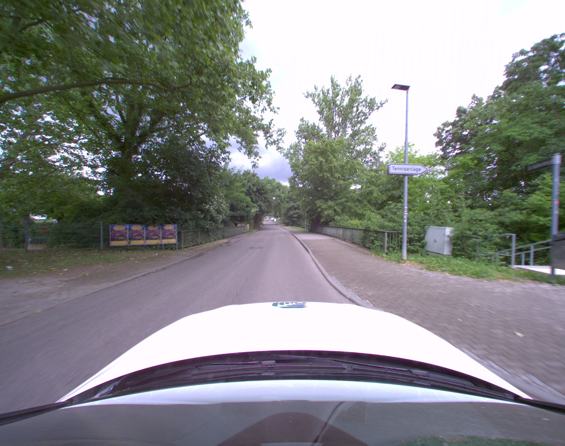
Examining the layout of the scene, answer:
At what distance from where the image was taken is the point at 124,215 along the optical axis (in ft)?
33.9

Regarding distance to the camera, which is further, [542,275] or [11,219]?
[11,219]

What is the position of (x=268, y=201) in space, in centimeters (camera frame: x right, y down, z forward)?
(-357, -385, 4181)

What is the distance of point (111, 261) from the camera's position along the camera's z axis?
26.8 ft

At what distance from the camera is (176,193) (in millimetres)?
12677

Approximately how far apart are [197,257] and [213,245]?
382 cm

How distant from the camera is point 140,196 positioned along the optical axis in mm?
11030

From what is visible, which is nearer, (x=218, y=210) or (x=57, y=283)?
(x=57, y=283)

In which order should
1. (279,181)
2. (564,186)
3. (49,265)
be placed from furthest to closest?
(279,181) > (564,186) > (49,265)

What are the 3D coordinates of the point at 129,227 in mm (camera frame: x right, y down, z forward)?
(-7719, 278, 10386)

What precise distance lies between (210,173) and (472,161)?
1964 cm

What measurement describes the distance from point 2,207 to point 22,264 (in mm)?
8873

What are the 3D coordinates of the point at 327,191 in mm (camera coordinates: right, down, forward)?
(4422, -3220, 22829)

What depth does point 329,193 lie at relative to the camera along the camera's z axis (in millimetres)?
22765

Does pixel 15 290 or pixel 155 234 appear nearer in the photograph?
pixel 15 290

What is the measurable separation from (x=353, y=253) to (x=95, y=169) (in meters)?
18.7

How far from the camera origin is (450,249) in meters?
7.65

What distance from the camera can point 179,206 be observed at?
1215cm

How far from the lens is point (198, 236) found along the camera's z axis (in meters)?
13.4

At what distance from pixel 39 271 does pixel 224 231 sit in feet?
41.1

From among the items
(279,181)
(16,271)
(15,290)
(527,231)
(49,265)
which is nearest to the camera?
(15,290)

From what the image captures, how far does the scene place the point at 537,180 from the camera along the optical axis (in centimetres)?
1129

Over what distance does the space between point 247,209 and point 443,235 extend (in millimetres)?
23716
